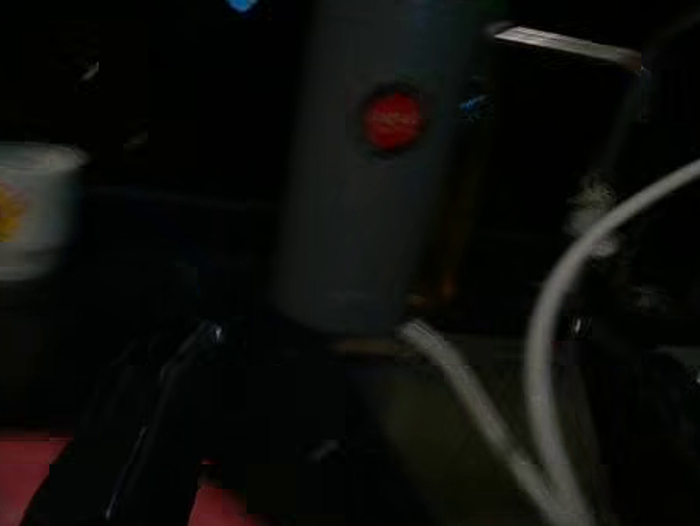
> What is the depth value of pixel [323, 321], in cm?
45.6
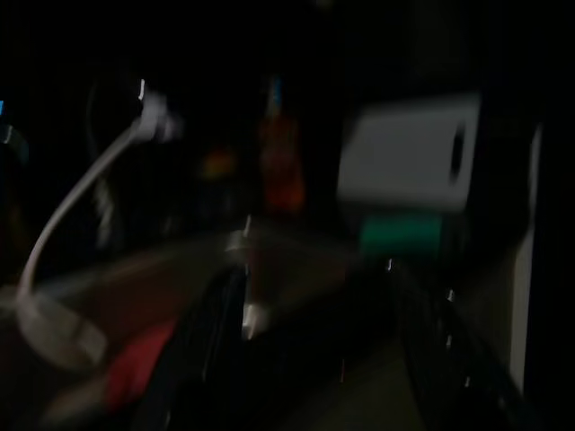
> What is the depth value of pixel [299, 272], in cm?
64.3
